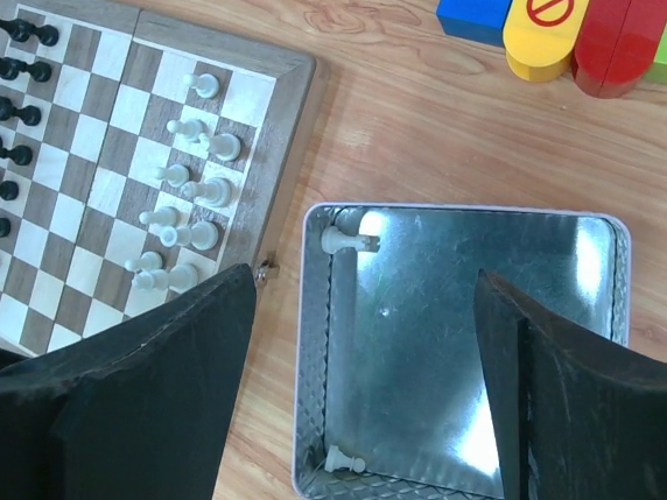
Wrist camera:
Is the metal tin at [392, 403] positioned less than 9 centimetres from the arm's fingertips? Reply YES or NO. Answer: NO
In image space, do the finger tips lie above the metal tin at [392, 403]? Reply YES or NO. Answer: YES
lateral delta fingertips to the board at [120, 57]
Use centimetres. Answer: Left: 18.2 centimetres
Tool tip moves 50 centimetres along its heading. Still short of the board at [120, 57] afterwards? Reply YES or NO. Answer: NO
